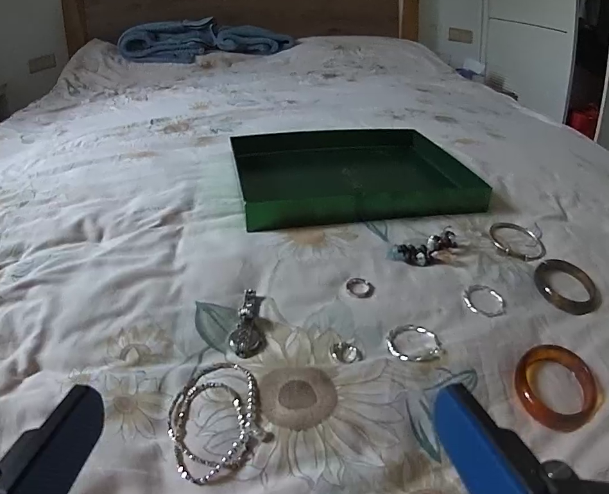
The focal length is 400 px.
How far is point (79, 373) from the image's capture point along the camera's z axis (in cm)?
25.1

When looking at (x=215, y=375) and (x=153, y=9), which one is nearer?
(x=215, y=375)

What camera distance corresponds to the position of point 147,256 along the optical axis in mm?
366

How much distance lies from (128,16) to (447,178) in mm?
1832

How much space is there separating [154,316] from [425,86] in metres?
1.141

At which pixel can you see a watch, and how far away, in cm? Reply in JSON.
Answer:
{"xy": [246, 332], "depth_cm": 29.2}

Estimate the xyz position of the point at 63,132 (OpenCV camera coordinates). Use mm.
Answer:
(-581, -293, 811)

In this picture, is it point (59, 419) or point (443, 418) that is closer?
point (59, 419)

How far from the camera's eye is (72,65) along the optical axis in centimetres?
135.4

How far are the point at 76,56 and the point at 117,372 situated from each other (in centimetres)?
170.5

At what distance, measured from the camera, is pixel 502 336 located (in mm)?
287

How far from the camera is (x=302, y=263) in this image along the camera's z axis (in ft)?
1.163

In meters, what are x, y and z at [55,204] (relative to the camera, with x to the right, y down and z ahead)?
(-0.342, -0.065, 0.467)

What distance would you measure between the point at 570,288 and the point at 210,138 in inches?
23.38

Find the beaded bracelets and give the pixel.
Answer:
(219, 423)

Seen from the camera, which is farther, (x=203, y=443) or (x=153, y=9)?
(x=153, y=9)

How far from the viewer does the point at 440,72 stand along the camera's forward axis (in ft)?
4.756

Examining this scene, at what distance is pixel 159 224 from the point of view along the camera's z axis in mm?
418

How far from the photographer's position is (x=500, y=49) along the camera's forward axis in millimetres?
1929
